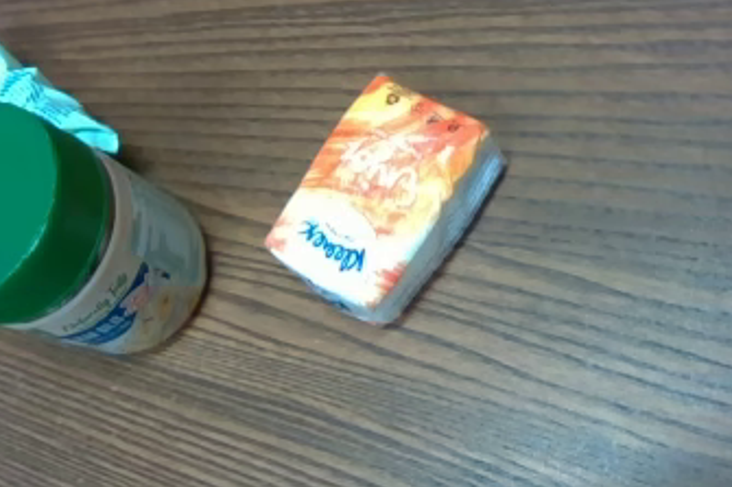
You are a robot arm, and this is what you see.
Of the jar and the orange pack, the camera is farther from the orange pack.
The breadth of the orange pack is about 5.7 cm.
